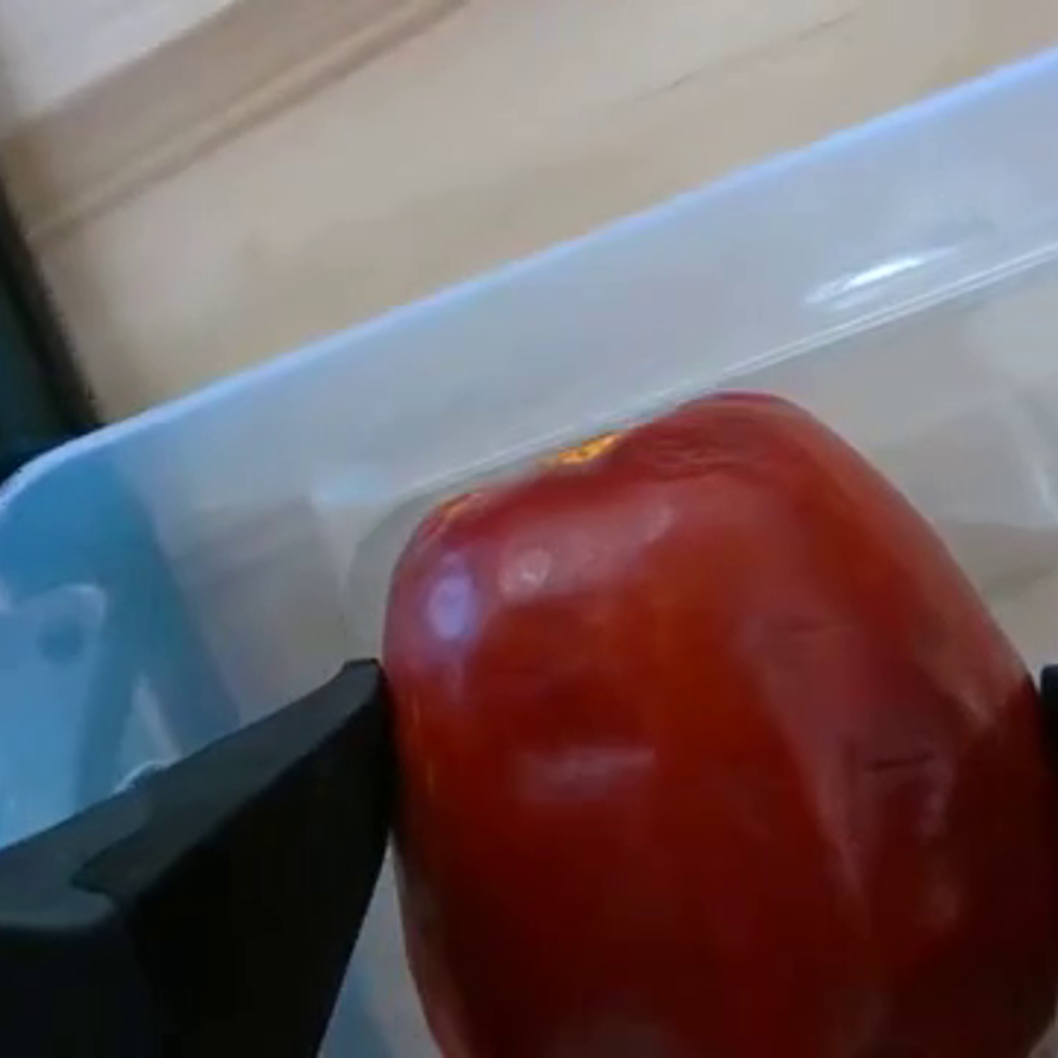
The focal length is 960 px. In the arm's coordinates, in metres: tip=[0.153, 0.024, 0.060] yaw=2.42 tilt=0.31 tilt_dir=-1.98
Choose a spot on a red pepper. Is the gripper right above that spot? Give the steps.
Red pepper: pixel (736, 847)
Going straight down, the gripper lands at: (725, 705)
Offset right in the image: about 0.001 m
Offset up in the image: about -0.006 m
Image right, in the arm's axes = (cos(yaw), sin(yaw)) = (cos(2.42), sin(2.42)) = (-0.751, 0.661)
Image up, in the arm's axes = (-sin(yaw), cos(yaw)) = (-0.661, -0.751)
Move = offset right * image right + offset up * image up = 0.001 * (-0.751, 0.661) + (-0.006) * (-0.661, -0.751) = (0.003, 0.005) m
Goal = tip + move = (0.153, 0.024) + (0.003, 0.005) = (0.156, 0.029) m
Distance to move = sqrt(0.003^2 + 0.005^2) = 0.006 m
Lined up (within 0.02 m)? 0.006 < 0.02, so yes
